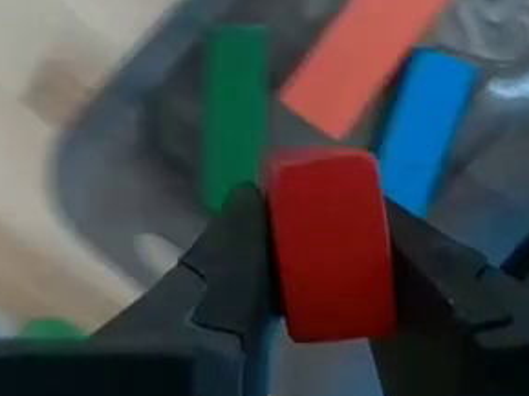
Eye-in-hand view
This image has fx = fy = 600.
[INFO] the orange-red bar seen at (381, 21) distance from viewpoint: 0.223 meters
[INFO] the red block width (real): 0.016 meters
[INFO] the blue bar seen at (425, 127) depth (from camera): 0.233 meters
[INFO] estimated depth of the green bar seen at (237, 116): 0.230 meters
[INFO] length estimate for the red block: 0.026 meters
